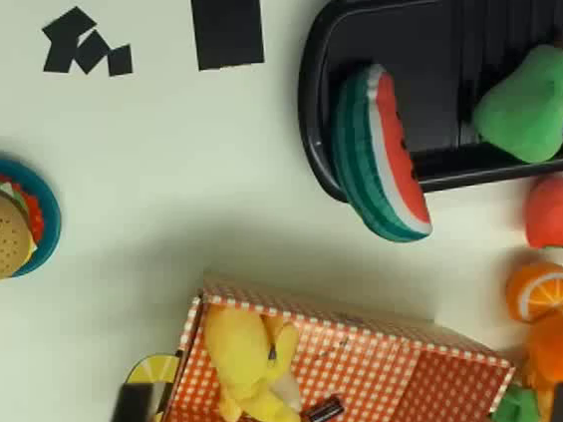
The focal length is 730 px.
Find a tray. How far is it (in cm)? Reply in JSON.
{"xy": [448, 30], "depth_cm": 54.8}
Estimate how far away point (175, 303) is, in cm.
63.3
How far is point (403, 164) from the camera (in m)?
0.52
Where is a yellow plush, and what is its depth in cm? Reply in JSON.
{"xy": [249, 339], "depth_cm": 58.8}
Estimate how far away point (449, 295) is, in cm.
65.2
